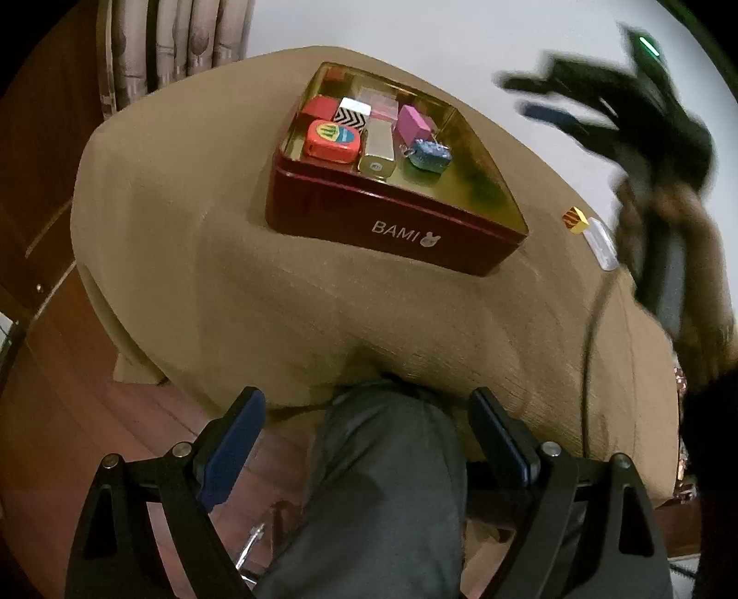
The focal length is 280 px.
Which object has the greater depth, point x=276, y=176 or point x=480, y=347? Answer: point x=480, y=347
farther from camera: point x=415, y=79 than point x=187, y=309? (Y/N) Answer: Y
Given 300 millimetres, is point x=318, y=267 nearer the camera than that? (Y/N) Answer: Y
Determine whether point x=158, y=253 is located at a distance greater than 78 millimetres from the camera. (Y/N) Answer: Y
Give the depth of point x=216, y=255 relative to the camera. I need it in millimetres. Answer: 164 millimetres
